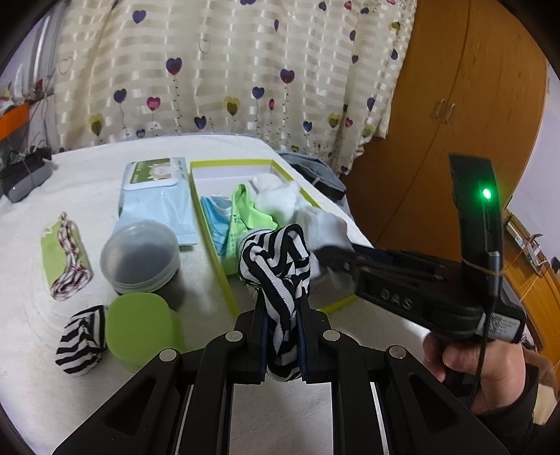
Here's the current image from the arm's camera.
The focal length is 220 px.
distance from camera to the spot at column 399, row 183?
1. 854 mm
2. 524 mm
1. 854 mm
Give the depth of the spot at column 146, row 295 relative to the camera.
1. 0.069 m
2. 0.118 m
2. 0.118 m
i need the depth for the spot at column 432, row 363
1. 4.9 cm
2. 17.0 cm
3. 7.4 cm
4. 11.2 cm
4. 11.2 cm
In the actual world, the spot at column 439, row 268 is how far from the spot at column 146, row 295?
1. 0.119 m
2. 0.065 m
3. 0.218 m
3. 0.218 m
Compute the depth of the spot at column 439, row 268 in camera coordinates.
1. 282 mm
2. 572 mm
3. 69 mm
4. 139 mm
4. 139 mm
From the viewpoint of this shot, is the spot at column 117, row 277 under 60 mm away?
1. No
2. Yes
1. No
